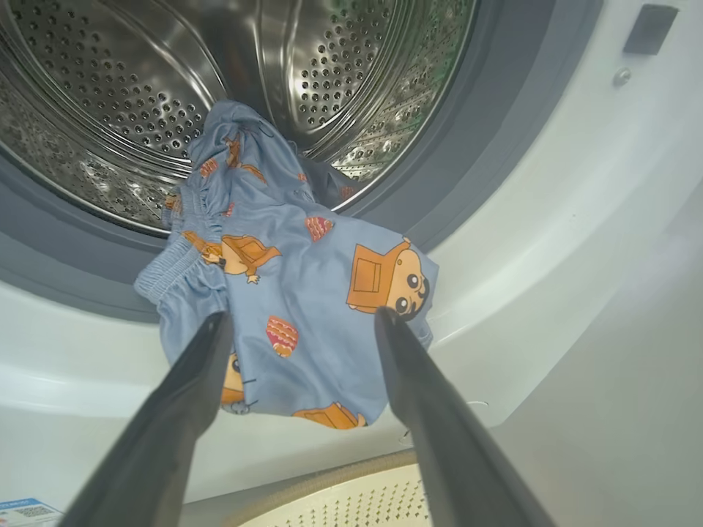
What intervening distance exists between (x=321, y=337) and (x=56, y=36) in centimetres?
44.2

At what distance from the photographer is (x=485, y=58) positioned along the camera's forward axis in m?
0.188

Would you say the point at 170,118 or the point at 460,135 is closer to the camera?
the point at 460,135

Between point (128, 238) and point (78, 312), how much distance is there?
0.189ft

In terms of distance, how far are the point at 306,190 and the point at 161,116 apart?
29.4cm

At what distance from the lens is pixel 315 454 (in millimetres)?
351

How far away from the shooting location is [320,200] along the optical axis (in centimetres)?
25.2

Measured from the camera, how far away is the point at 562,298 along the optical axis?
279 mm

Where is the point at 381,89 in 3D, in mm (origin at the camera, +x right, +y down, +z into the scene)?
(38, -223, 457)

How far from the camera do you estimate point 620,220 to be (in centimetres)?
23.3

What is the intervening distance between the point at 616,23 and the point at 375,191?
0.476ft

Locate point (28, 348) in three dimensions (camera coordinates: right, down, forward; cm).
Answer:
(-17.7, 4.7, 17.6)

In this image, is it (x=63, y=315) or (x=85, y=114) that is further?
(x=85, y=114)

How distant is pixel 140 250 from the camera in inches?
8.32

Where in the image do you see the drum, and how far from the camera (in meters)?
(138, 110), 0.407 meters

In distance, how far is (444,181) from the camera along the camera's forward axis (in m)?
0.205

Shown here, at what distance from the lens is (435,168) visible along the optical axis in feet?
0.701

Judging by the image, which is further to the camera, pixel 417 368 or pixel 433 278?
pixel 433 278
